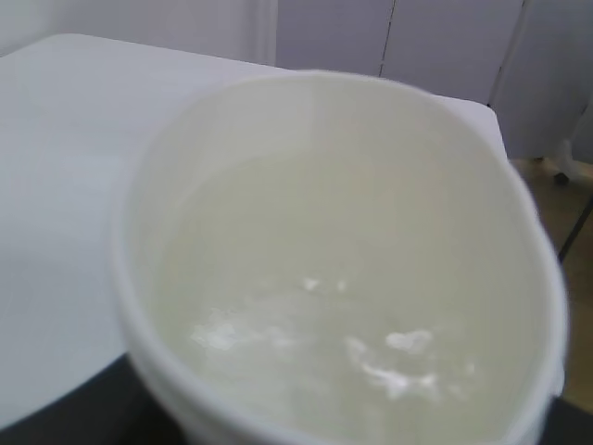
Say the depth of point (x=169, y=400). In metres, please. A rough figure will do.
Around 0.08 m.
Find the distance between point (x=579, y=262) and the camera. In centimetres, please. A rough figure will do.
About 156 cm from the camera.
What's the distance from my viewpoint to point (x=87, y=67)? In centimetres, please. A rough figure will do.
The depth is 54 cm.
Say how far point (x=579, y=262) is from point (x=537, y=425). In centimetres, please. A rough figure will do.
Straight line: 176 cm.
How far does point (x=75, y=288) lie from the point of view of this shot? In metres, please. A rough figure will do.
About 0.27 m from the camera.
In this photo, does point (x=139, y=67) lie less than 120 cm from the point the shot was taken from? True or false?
True.
